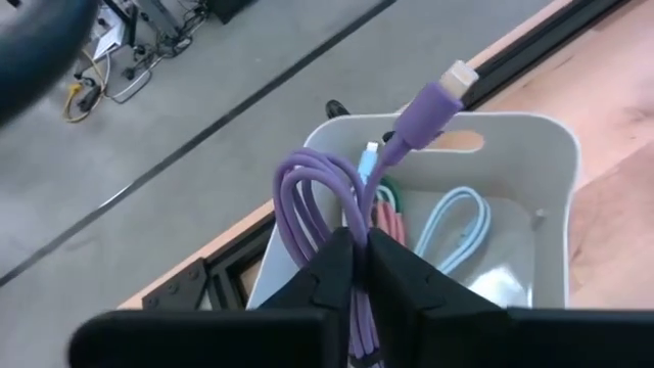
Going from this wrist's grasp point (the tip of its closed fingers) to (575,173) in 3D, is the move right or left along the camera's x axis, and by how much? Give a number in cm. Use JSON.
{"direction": "right", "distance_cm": 10.0}

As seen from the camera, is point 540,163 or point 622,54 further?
point 622,54

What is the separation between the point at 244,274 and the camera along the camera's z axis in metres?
0.268

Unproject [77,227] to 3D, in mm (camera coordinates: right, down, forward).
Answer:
(-1482, 235, 1925)

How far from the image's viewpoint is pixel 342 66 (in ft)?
5.634

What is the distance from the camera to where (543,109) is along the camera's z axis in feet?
0.808

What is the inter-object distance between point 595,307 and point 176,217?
1725mm

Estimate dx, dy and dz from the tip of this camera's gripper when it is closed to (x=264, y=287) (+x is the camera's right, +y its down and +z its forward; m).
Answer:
(-0.044, 0.033, 0.064)

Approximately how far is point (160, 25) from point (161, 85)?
1.856 ft

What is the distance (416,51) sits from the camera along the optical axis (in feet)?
5.154

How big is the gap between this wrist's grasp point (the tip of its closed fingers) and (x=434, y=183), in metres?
0.141

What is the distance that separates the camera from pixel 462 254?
0.188m

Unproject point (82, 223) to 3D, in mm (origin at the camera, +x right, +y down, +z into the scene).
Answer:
(-1455, 212, 1930)

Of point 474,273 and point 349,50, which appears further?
point 349,50

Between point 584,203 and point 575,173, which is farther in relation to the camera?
point 584,203

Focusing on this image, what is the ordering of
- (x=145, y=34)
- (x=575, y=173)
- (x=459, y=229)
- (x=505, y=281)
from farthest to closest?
(x=145, y=34), (x=459, y=229), (x=505, y=281), (x=575, y=173)

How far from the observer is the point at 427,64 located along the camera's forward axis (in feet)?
4.934

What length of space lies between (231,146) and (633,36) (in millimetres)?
1677

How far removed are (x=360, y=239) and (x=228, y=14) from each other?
2.732 meters

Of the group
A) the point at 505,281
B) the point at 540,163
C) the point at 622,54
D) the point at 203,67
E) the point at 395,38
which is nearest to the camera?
the point at 540,163

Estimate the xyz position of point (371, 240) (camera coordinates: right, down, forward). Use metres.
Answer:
(0.012, 0.015, 0.095)

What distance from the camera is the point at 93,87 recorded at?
8.969ft

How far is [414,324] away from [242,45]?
2414mm

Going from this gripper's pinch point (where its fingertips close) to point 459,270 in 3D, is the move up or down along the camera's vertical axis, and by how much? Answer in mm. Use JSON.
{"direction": "down", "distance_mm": 34}

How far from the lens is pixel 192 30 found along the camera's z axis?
2.588 meters

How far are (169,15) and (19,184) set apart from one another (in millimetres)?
1697

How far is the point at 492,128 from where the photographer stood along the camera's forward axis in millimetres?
173
